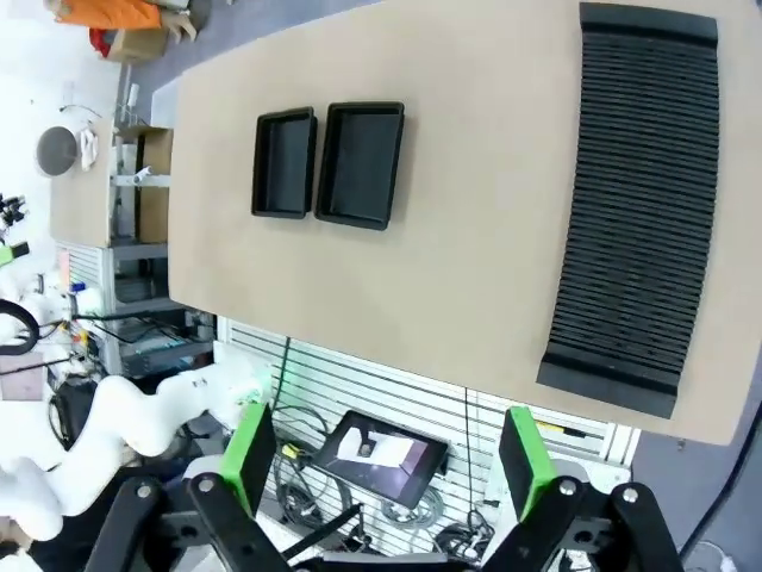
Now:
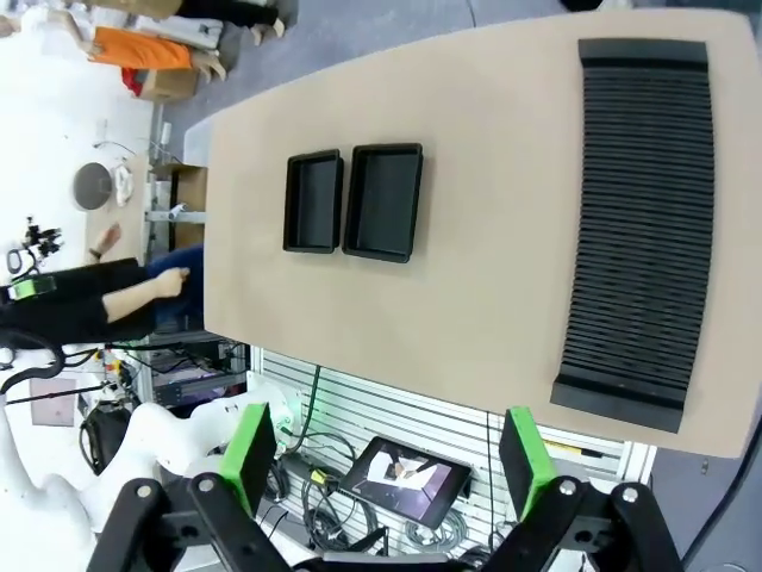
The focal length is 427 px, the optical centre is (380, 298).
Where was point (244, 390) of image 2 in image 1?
[212, 360]
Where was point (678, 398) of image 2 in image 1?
[670, 382]
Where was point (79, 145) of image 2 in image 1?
[44, 109]
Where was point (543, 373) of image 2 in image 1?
[529, 352]
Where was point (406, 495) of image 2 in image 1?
[382, 473]
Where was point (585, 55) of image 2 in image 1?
[586, 19]
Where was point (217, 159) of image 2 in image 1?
[182, 118]
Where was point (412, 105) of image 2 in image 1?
[394, 63]
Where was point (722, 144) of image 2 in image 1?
[726, 123]
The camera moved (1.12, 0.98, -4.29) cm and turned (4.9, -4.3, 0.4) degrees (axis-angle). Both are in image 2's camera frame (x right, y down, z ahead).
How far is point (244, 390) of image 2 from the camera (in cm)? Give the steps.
In image 1: (212, 360)
Lens distortion: too large to triangulate
Depth ≈ 239.7 cm
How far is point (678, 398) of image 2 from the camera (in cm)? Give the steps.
In image 1: (670, 382)
Lens distortion: too large to triangulate
Depth ≈ 42.9 cm
